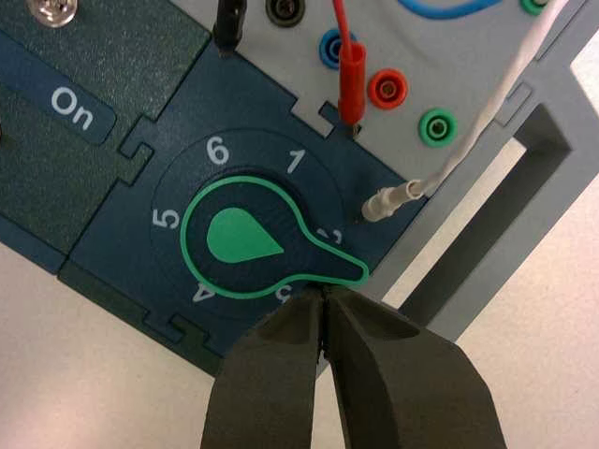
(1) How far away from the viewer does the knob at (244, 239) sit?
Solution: Along the camera's viewing axis, the knob at (244, 239) is 0.129 m out.
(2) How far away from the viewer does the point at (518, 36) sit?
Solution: Along the camera's viewing axis, the point at (518, 36) is 0.141 m out.
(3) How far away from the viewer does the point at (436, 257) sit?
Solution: Along the camera's viewing axis, the point at (436, 257) is 0.243 m out.
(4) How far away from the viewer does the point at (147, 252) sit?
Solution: Along the camera's viewing axis, the point at (147, 252) is 0.149 m out.
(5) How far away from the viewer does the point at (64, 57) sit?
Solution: Along the camera's viewing axis, the point at (64, 57) is 0.136 m out.
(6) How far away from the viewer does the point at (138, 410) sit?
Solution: Along the camera's viewing axis, the point at (138, 410) is 0.259 m out.
